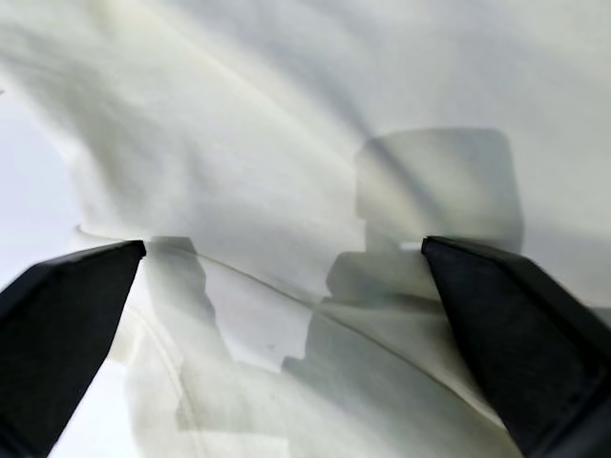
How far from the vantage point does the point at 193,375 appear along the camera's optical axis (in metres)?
0.106

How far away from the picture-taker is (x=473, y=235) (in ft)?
0.293

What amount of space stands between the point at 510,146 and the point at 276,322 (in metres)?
0.094

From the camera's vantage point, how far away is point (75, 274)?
6.9 cm

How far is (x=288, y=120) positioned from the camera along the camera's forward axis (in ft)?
0.346

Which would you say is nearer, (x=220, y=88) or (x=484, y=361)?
(x=484, y=361)

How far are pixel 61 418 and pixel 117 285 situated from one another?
0.118 ft

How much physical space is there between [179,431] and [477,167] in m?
0.135

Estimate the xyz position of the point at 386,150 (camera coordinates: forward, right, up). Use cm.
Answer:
(9.6, 2.7, 3.1)

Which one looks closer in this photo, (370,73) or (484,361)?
(484,361)

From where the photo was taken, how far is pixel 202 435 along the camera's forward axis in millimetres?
102

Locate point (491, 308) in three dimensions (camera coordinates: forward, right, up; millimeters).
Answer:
(67, 43, -15)

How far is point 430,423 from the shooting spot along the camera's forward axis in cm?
7.9

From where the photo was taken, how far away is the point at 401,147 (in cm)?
9.5

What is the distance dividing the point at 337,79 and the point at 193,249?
82 millimetres

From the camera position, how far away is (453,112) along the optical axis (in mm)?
93

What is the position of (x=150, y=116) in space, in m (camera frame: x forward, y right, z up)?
(0.119, -0.063, 0.051)

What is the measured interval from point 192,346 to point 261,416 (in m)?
0.035

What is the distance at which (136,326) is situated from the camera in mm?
114

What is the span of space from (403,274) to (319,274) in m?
0.028
